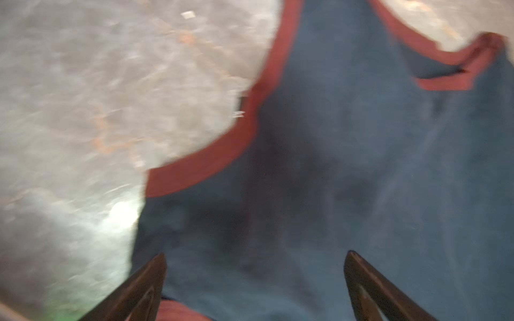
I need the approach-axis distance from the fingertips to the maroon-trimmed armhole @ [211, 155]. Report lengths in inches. 2.9 inches
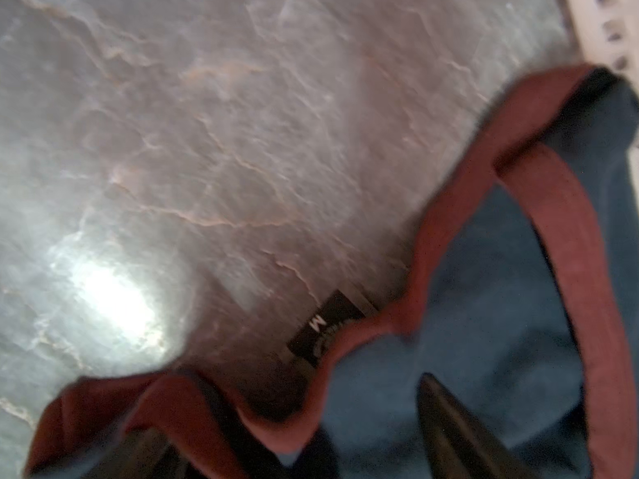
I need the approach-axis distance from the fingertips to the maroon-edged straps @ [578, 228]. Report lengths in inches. 1.3 inches
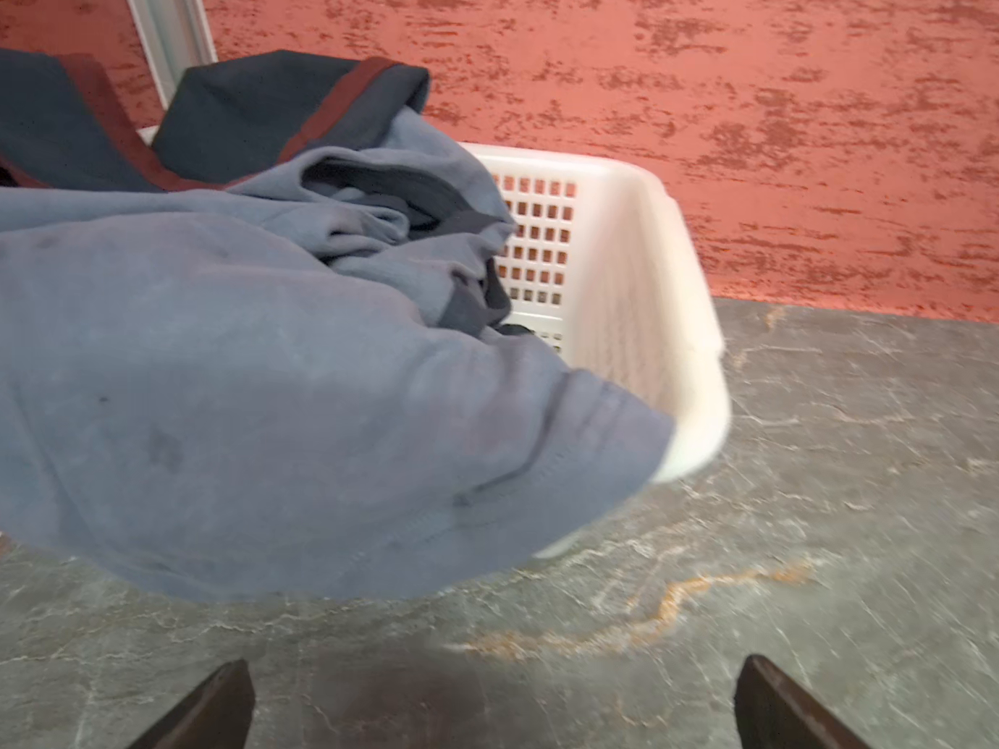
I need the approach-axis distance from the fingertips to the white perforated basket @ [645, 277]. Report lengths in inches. 7.1 inches
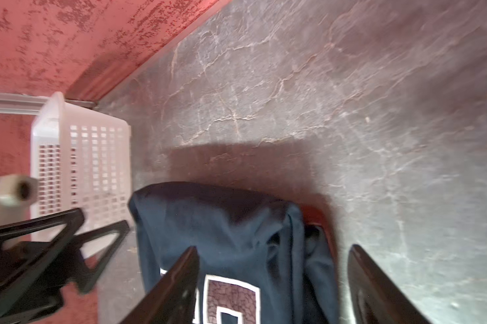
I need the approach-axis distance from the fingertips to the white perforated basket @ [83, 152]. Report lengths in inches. 9.5 inches
